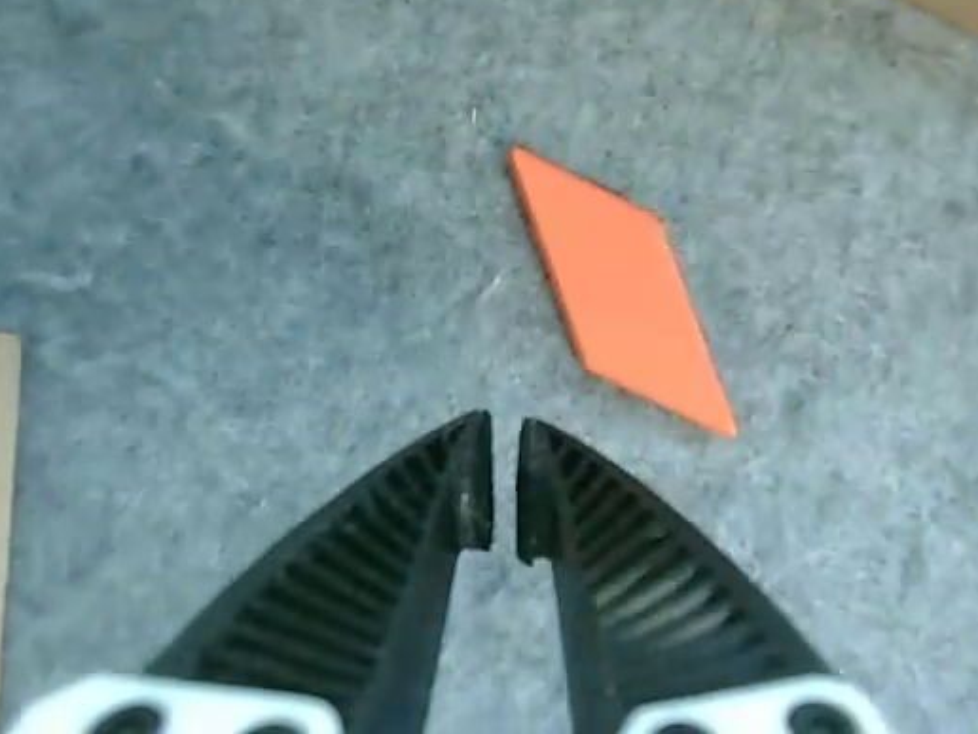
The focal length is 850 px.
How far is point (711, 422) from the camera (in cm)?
17.9
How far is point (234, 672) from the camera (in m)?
0.08
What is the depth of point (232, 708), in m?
0.07
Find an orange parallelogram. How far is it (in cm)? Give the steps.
Pixel: (622, 289)
Endpoints: (561, 314), (679, 271)
Size in pixels = sqrt((679 - 561)**2 + (314 - 271)**2) = 126 px
Physical size ~ 2.7 cm
Depth = focal length * physical size / size in pixels = 850 * 2.7 / 126 = 18.2 cm
